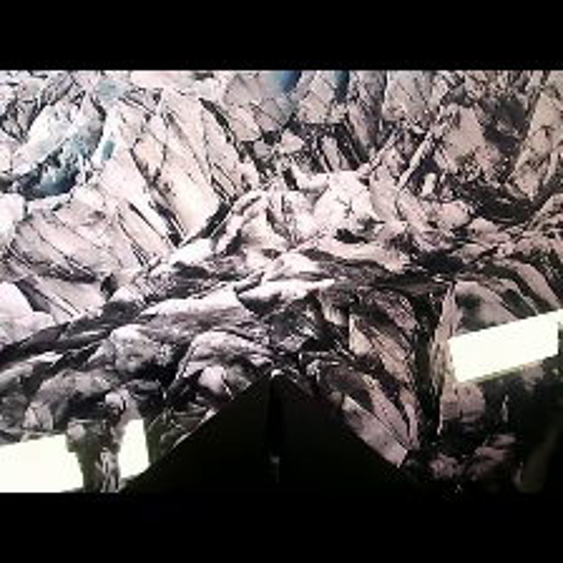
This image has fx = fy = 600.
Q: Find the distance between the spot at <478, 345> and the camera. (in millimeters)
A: 558 millimeters
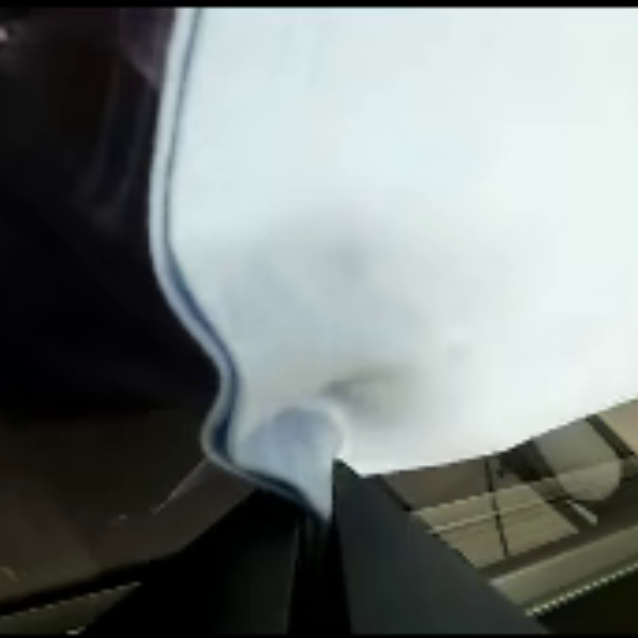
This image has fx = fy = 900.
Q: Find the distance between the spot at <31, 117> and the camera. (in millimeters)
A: 129 millimeters
